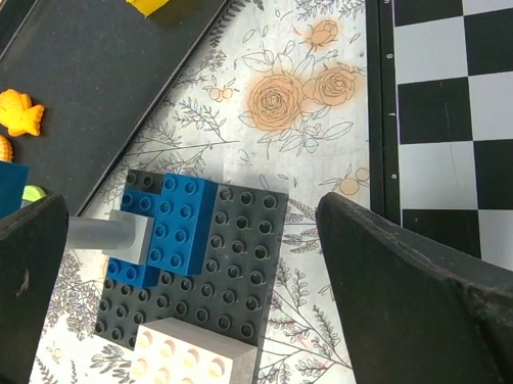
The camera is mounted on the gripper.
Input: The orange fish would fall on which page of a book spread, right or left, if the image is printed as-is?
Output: left
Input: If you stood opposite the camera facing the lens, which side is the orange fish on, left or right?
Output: right
